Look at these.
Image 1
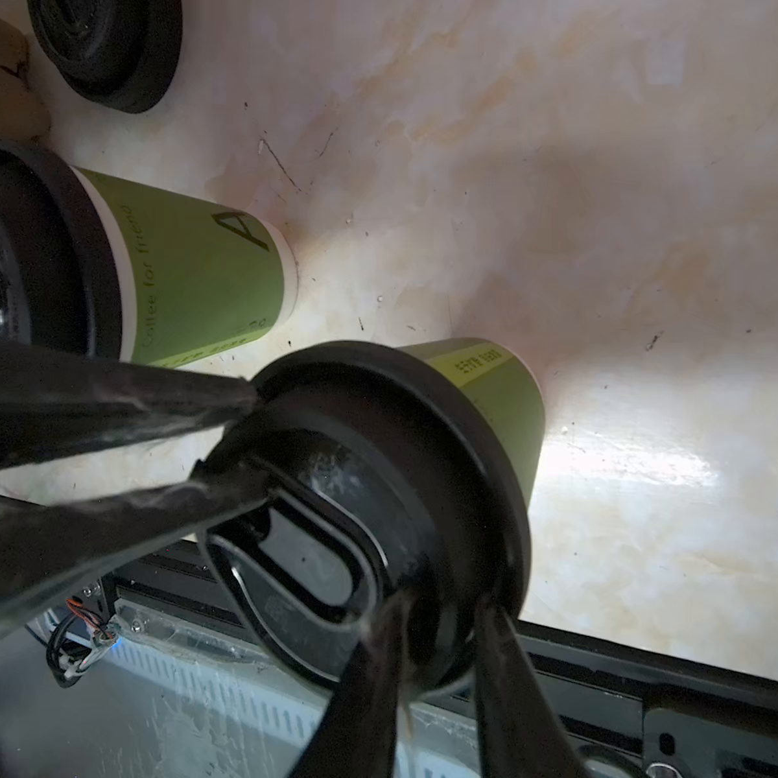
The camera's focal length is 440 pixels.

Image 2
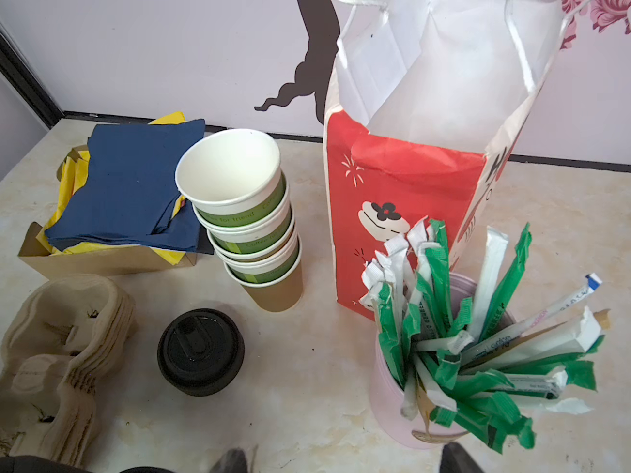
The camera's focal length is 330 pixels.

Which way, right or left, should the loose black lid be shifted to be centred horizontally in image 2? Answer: Right.
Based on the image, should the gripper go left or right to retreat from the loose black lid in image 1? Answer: Right.
